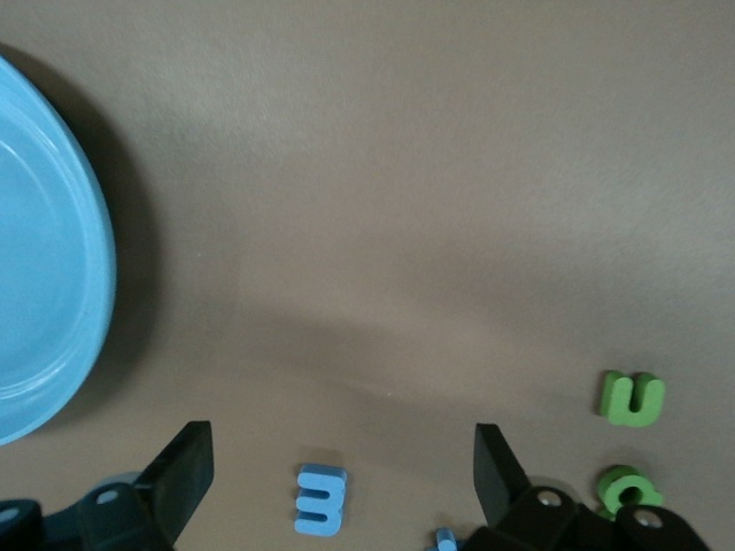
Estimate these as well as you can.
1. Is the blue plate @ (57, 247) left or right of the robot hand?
left
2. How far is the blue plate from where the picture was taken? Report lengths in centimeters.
roughly 20.5 cm
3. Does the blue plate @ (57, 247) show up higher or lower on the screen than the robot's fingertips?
higher
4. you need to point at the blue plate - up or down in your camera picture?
up
